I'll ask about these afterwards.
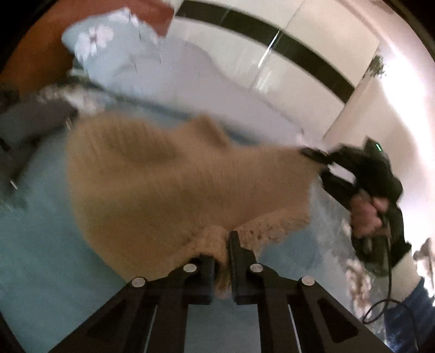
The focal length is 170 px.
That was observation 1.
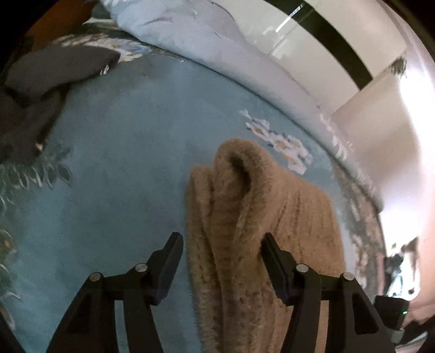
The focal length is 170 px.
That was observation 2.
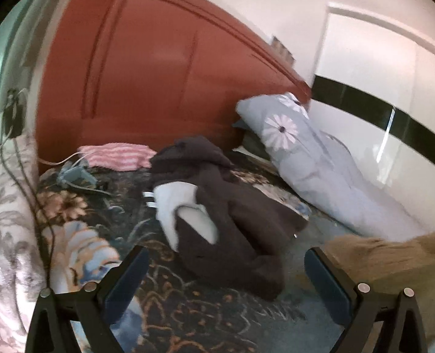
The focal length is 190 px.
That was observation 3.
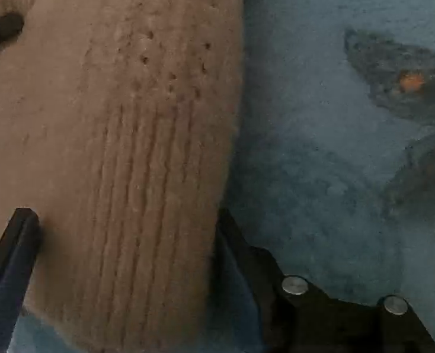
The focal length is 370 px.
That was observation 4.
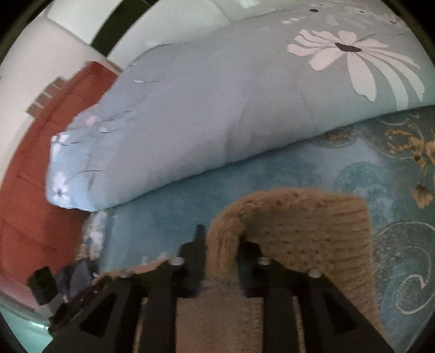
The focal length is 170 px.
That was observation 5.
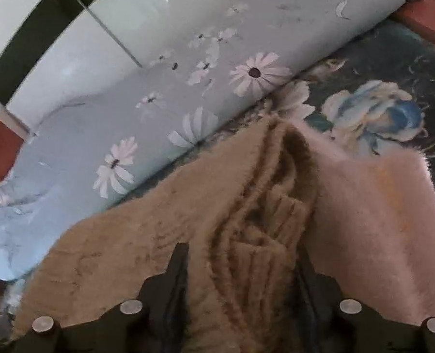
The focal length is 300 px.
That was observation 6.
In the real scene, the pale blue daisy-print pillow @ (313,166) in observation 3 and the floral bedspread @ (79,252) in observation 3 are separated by 0.68 m, point to point.
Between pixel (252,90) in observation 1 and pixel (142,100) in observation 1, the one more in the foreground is pixel (142,100) in observation 1.
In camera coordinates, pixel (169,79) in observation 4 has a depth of 0.10 m.
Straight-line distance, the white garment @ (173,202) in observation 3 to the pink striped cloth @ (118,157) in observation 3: 0.25 m.
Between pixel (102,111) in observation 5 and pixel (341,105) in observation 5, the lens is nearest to pixel (341,105) in observation 5.
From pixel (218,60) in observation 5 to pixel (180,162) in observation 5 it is 0.27 m.
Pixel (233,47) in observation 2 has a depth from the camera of 0.41 m.
